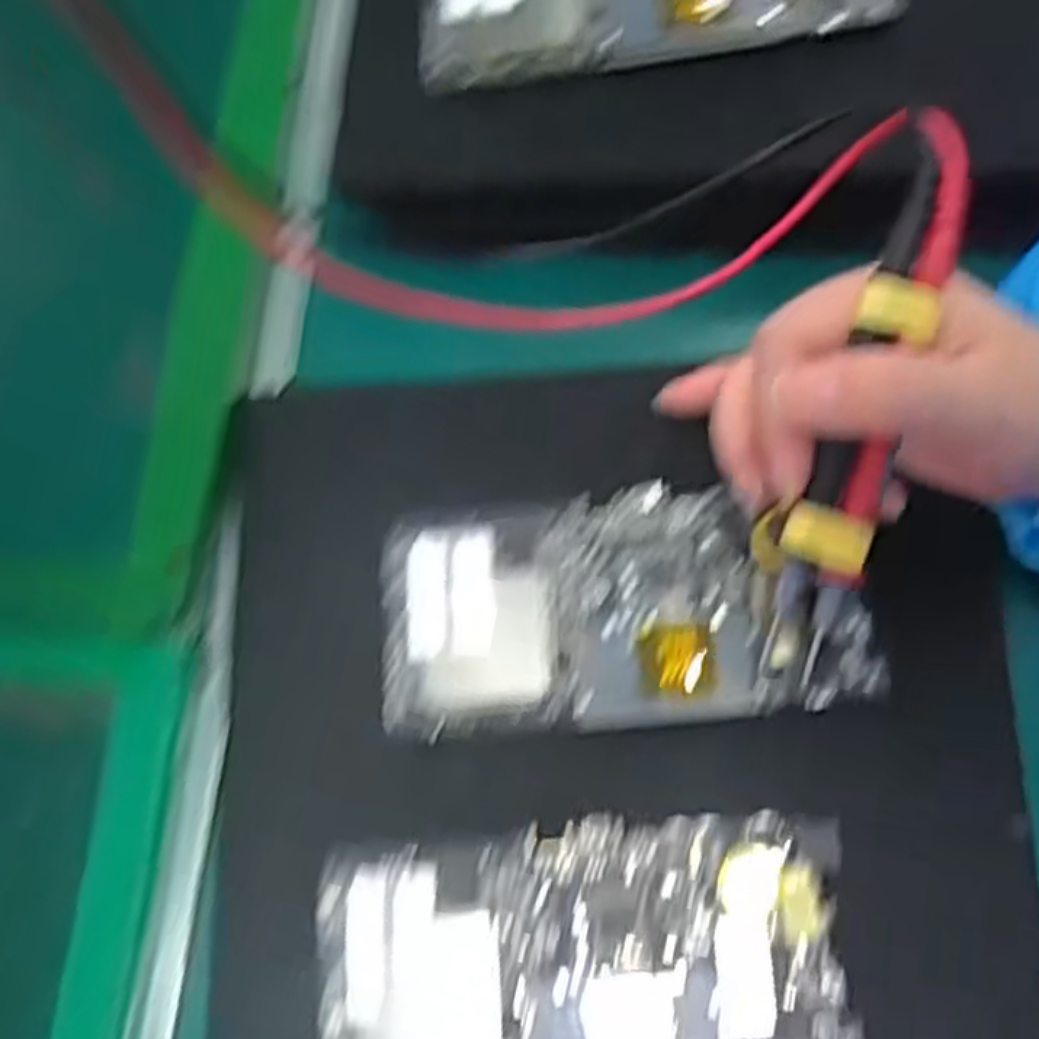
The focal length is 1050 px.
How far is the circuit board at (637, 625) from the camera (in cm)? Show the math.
Edges: (381, 650), (865, 601)
Real span ≈ 15.5 cm
Span in pixels = √((865 - 381)² + (650 - 601)²) = 486 px
Depth = focal length × real span / span in pixels = 1050 × 15.5 / 486 = 33.5 cm
